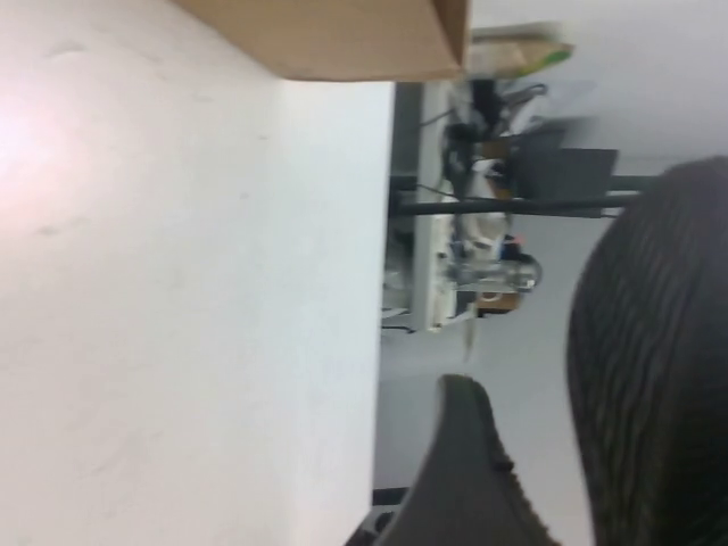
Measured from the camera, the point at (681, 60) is 151 centimeters away.
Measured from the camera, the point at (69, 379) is 28 centimeters away.
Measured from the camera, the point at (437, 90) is 136 centimeters away.
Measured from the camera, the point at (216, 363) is 41 centimeters away.
